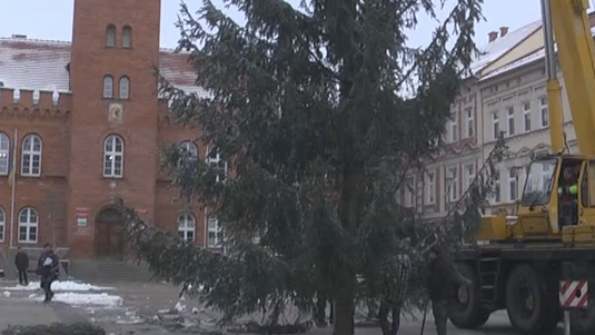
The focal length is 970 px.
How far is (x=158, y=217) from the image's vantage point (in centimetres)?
5697

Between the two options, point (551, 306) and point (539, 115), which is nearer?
point (551, 306)

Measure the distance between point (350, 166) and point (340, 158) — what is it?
0.20 m

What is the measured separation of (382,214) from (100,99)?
4385cm

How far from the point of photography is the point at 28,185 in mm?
55857

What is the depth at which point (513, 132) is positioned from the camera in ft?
159

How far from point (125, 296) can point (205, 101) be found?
63.4 feet

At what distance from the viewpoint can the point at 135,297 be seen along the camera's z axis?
1284 inches

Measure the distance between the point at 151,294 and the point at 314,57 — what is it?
22112mm

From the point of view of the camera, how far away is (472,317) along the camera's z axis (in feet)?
64.0

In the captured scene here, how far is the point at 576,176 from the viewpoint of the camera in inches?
673

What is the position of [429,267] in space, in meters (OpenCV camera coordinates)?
(2.05, 1.54, 15.05)

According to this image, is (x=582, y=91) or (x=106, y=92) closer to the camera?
(x=582, y=91)

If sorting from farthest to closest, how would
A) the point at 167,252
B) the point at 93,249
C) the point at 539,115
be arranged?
1. the point at 93,249
2. the point at 539,115
3. the point at 167,252

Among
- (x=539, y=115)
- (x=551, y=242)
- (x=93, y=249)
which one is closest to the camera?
(x=551, y=242)

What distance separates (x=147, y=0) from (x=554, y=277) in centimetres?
4259

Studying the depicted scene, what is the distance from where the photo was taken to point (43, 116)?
56672mm

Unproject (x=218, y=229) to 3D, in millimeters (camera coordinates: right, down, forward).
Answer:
(-1250, 981, 15513)

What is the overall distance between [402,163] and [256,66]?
2.71 metres

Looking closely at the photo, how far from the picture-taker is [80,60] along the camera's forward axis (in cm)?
5551

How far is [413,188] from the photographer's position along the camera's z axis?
1536 cm

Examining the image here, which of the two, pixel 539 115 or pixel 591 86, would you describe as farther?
pixel 539 115

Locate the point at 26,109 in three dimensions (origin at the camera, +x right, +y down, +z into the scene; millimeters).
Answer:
(-15676, -3373, 56333)
